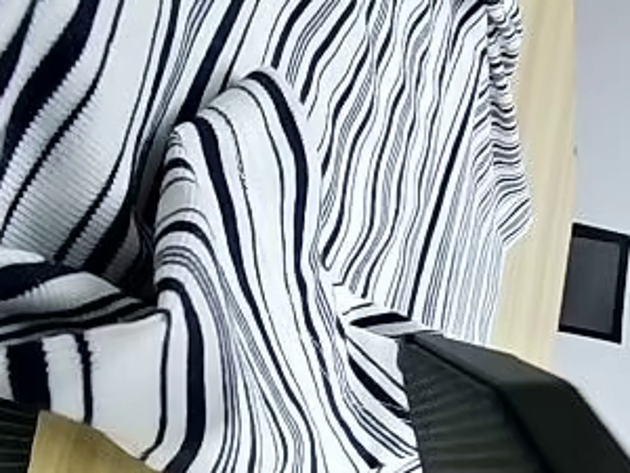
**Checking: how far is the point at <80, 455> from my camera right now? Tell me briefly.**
About 10.2cm.

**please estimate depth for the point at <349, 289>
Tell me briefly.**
20.9cm from the camera.

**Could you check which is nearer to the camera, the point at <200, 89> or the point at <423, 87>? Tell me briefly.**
Pretty sure it's the point at <200, 89>.

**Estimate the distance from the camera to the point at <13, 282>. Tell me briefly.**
Roughly 7.1cm.

